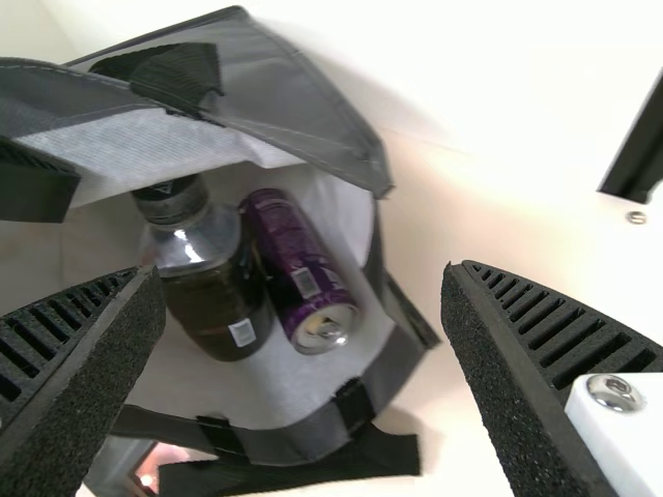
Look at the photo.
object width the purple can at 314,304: 5.3 cm
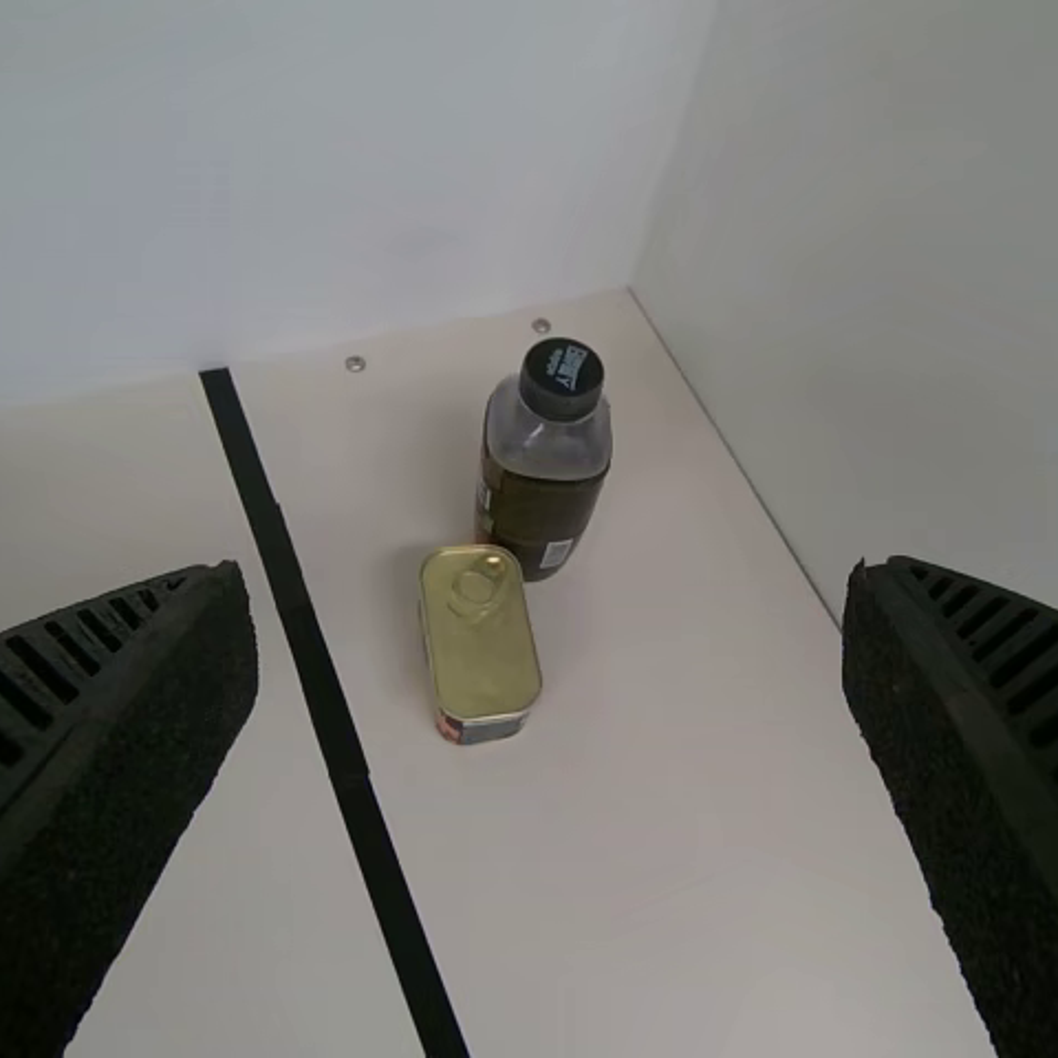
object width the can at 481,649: 5.7 cm
